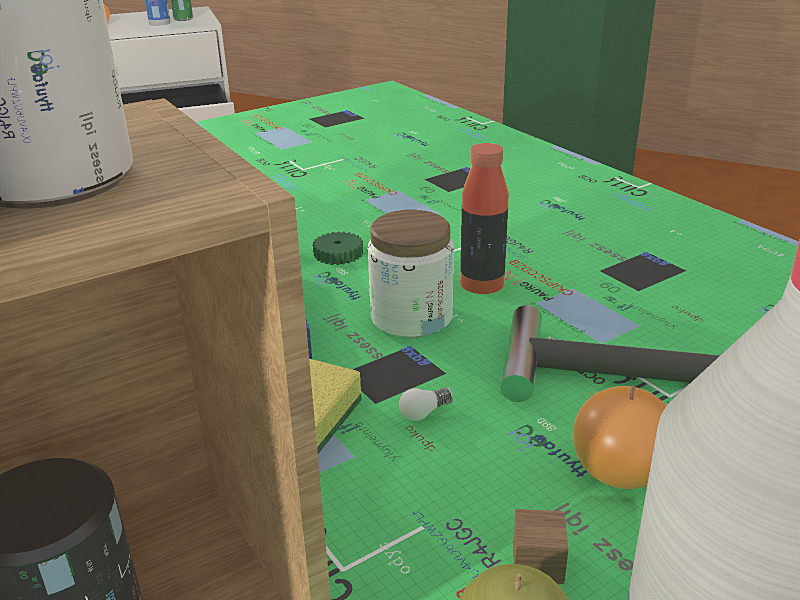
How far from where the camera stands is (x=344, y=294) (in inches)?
32.61

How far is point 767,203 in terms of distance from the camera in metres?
2.819

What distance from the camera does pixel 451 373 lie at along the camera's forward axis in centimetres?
70.9

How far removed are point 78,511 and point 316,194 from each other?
683 mm

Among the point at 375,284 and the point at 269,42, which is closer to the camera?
the point at 375,284

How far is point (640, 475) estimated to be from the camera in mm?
553

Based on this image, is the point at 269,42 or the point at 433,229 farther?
the point at 269,42

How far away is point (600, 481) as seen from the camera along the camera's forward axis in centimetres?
59.2

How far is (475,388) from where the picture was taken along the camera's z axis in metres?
0.690

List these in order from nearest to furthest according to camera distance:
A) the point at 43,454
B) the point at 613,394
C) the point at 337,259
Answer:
1. the point at 43,454
2. the point at 613,394
3. the point at 337,259

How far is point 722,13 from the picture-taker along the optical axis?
2.931 metres

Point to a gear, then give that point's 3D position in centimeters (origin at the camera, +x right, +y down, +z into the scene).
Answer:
(338, 248), at (-6.5, -5.5, 88.6)

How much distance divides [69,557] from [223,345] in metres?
0.126

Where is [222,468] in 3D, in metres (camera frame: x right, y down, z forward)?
(-0.114, 0.108, 0.536)

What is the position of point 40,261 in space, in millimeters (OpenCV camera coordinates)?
(-124, -13, 288)

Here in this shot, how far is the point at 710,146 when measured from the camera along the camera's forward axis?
10.374ft

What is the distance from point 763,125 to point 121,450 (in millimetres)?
3019

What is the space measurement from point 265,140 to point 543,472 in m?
0.777

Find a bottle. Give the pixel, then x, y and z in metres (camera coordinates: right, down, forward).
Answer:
(484, 221), at (0.080, -0.074, 0.784)
